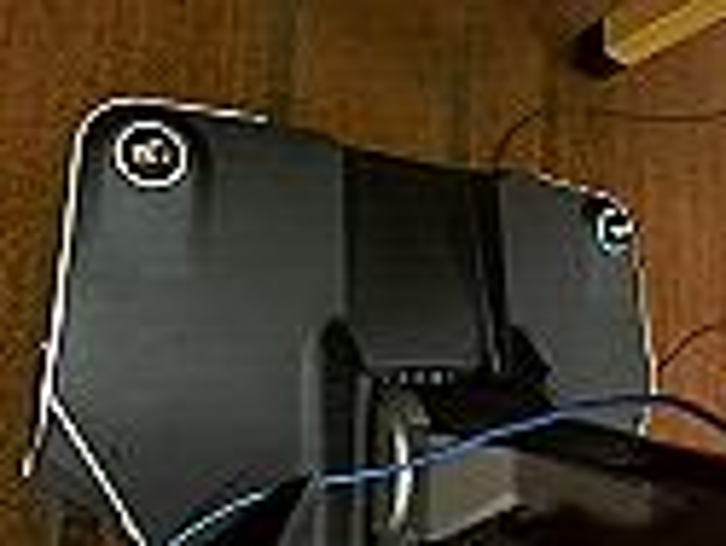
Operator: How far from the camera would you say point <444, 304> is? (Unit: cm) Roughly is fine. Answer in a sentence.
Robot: The estimated depth of point <444, 304> from the camera is 56 cm.
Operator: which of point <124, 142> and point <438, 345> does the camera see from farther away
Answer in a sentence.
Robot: Comparing point <124, 142> with point <438, 345>, the object at greater depth is point <438, 345>.
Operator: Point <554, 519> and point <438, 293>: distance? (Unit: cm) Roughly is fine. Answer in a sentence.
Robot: The distance from point <554, 519> to point <438, 293> is 30 cm.
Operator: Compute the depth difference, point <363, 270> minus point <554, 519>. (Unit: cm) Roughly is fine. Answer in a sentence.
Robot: The offset in depth of point <363, 270> relative to point <554, 519> is 24 cm.
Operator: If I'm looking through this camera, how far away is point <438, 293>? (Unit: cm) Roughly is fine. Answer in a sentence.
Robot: Measured from the camera, point <438, 293> is 56 cm away.
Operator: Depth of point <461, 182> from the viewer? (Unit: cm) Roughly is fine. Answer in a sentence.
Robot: Measured from the camera, point <461, 182> is 61 cm away.
